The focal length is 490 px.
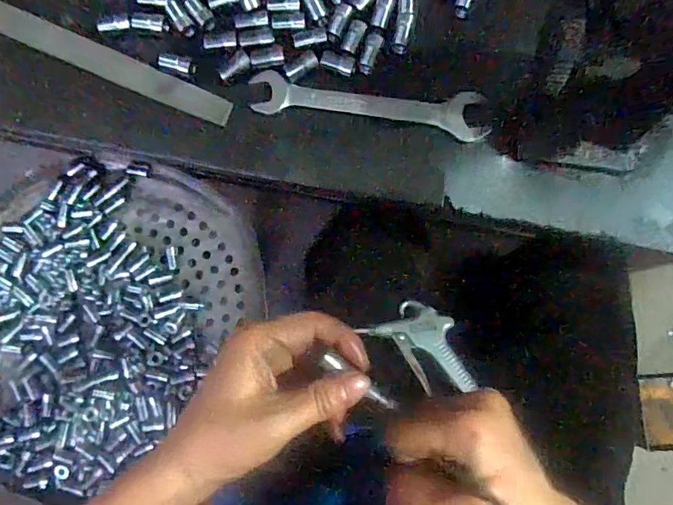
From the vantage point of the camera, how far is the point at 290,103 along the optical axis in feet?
1.233

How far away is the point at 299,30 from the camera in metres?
0.376

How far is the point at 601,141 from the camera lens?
35.0cm

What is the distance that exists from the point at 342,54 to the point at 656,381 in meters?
0.848

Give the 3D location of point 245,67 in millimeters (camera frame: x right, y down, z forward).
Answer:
(-70, -141, 378)

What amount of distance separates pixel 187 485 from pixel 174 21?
330 mm

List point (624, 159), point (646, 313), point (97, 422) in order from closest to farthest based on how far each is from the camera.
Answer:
point (624, 159) < point (97, 422) < point (646, 313)

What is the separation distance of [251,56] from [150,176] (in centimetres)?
27.0

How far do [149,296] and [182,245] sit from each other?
6.9 cm

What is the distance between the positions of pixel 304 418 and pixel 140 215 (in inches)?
16.62

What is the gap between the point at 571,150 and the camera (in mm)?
357

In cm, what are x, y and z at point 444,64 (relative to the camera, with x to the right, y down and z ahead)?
(8.1, -14.1, 37.1)

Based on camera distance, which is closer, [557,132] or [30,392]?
[557,132]

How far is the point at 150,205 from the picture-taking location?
0.593 m

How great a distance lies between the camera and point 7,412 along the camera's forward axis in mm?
564

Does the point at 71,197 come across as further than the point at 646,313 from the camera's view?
No

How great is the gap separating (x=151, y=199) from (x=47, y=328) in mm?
190

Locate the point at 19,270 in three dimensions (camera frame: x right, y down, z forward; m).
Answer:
(-0.367, 0.021, 0.572)

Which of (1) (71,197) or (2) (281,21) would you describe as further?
(1) (71,197)

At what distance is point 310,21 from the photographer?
37.7cm

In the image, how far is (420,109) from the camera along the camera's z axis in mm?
372

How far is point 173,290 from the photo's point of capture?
1.903 ft

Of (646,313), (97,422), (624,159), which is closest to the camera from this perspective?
(624,159)
